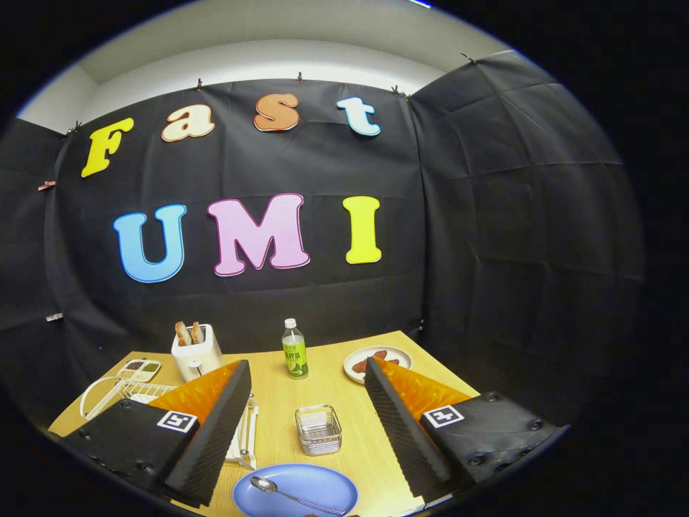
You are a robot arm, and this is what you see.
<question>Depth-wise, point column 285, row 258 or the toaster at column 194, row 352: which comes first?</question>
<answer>toaster at column 194, row 352</answer>
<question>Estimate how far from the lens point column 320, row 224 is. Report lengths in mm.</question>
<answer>875</answer>
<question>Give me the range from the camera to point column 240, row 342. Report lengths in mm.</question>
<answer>780</answer>
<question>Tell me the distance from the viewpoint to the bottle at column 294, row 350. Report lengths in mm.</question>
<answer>560</answer>
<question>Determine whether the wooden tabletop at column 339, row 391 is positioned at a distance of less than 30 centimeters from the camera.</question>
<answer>No</answer>
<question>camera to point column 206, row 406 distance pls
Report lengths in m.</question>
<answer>0.071</answer>
